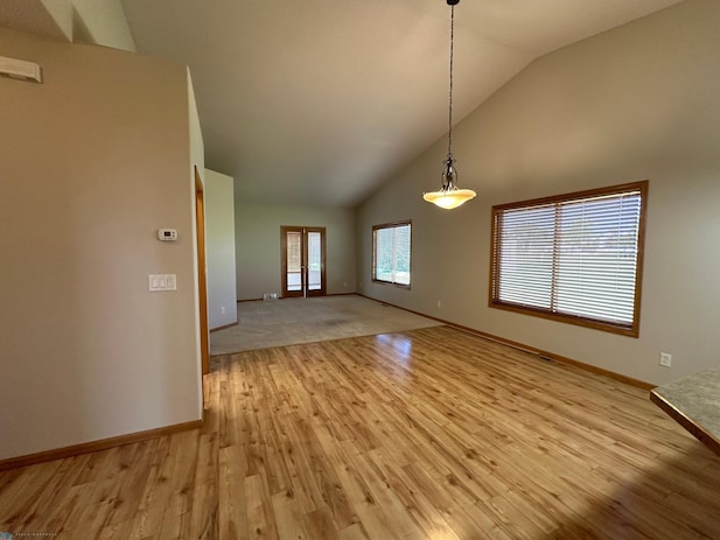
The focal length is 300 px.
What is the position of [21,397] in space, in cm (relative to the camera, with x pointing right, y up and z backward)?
(-214, -81, -192)

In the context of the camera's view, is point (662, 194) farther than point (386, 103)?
No

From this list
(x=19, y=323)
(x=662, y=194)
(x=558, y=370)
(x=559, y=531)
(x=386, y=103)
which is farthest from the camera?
(x=386, y=103)

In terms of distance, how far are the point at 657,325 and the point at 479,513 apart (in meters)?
2.80

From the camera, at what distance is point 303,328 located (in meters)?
5.41

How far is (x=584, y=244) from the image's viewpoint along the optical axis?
3.59 metres

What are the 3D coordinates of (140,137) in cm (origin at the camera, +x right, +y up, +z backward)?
(-153, 92, -211)

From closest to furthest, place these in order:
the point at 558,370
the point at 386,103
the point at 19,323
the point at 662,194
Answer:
the point at 19,323, the point at 662,194, the point at 558,370, the point at 386,103

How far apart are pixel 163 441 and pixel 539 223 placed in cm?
470

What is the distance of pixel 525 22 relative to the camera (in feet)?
10.5

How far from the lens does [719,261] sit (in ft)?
8.56

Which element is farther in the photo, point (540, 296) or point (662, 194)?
point (540, 296)

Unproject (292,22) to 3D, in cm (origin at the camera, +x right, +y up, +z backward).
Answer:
(-70, 256, -313)

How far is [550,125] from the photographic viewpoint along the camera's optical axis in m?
3.83

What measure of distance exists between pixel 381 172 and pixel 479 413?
220 inches

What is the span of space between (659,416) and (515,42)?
4.15 metres

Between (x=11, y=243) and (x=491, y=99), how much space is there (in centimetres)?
551

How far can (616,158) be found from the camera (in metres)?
3.23

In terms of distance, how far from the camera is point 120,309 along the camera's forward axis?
83.0 inches

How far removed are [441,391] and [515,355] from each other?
1624 millimetres

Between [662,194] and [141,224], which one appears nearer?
[141,224]

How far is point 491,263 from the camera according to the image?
4699 millimetres

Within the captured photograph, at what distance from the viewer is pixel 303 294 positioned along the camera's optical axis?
8.91 metres
